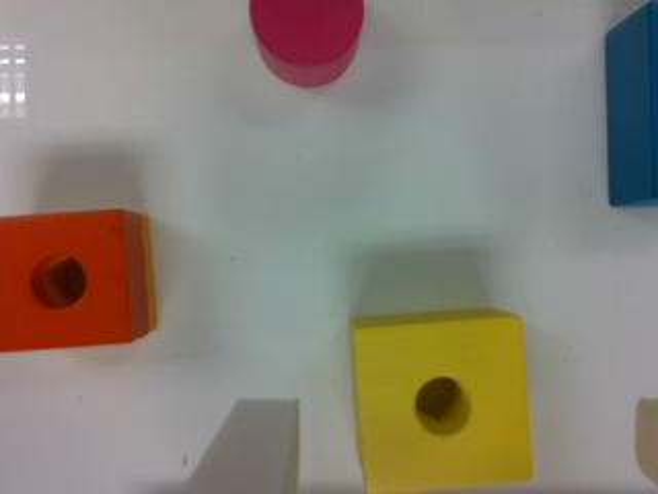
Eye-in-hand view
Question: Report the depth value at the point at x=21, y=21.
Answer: 8.4 inches.

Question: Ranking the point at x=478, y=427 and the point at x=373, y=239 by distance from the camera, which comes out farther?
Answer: The point at x=373, y=239.

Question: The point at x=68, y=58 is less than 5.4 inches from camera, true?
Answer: No.

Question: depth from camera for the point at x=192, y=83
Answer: 8.5 inches.

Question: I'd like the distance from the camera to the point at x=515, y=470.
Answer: 7.3 inches.

